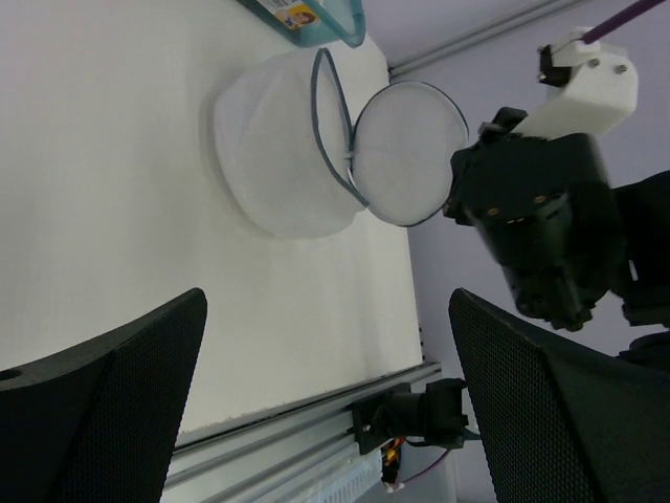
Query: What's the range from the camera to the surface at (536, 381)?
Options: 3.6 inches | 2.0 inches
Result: 3.6 inches
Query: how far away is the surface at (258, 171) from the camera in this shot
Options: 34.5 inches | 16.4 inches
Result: 16.4 inches
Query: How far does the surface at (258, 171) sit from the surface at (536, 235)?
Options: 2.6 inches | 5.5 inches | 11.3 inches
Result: 11.3 inches
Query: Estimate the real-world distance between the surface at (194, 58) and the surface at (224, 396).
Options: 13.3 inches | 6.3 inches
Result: 13.3 inches
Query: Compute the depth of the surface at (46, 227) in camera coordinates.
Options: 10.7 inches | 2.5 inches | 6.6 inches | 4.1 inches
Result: 10.7 inches
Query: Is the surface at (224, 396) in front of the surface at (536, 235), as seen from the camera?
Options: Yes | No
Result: No
